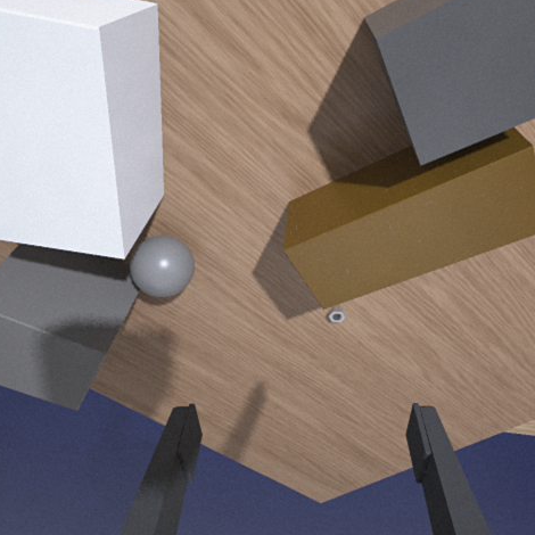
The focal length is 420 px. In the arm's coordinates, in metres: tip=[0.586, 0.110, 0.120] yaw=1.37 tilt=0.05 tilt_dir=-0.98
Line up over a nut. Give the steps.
Nut: pixel (334, 312)
Going straight down, the gripper lands at: (309, 247)
Error right in the picture ≈ 0.016 m
Error up in the picture ≈ -0.083 m
Picture right, in the arm's axes = (cos(yaw), sin(yaw)) = (cos(1.37), sin(1.37)) = (0.199, 0.980)
Picture up, in the arm's axes = (-sin(yaw), cos(yaw)) = (-0.980, 0.199)
Move = error right × picture right + error up × picture up = 0.016 × (0.199, 0.980) + (-0.083) × (-0.980, 0.199) = (0.085, -0.001) m
New position = tip + move = (0.586, 0.110) + (0.085, -0.001) = (0.671, 0.109) m
Distance to move = √(0.085² + (-0.001)²) = 0.085 m
Lined up before moving (within 0.02 m)? 0.085 ≥ 0.02, so no
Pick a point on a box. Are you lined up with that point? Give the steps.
Box: pixel (54, 112)
Going straight down, the gripper lands at: (309, 247)
Error right in the picture ≈ -0.090 m
Error up in the picture ≈ 0.067 m
Picture right, in the arm's axes = (cos(yaw), sin(yaw)) = (cos(1.37), sin(1.37)) = (0.199, 0.980)
Picture up, in the arm's axes = (-sin(yaw), cos(yaw)) = (-0.980, 0.199)
Move = error right × picture right + error up × picture up = -0.090 × (0.199, 0.980) + 0.067 × (-0.980, 0.199) = (-0.084, -0.075) m
New position = tip + move = (0.586, 0.110) + (-0.084, -0.075) = (0.502, 0.035) m
Distance to move = √((-0.084)² + (-0.075)²) = 0.113 m
Lined up (within 0.02 m)? 0.113 ≥ 0.02, so no
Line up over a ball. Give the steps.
Ball: pixel (162, 265)
Going straight down, the gripper lands at: (309, 247)
Error right in the picture ≈ -0.081 m
Error up in the picture ≈ -0.026 m
Picture right, in the arm's axes = (cos(yaw), sin(yaw)) = (cos(1.37), sin(1.37)) = (0.199, 0.980)
Picture up, in the arm's axes = (-sin(yaw), cos(yaw)) = (-0.980, 0.199)
Move = error right × picture right + error up × picture up = -0.081 × (0.199, 0.980) + (-0.026) × (-0.980, 0.199) = (0.009, -0.085) m
New position = tip + move = (0.586, 0.110) + (0.009, -0.085) = (0.595, 0.025) m
Distance to move = √(0.009² + (-0.085)²) = 0.085 m
Lined up before moving (within 0.02 m)? 0.085 ≥ 0.02, so no
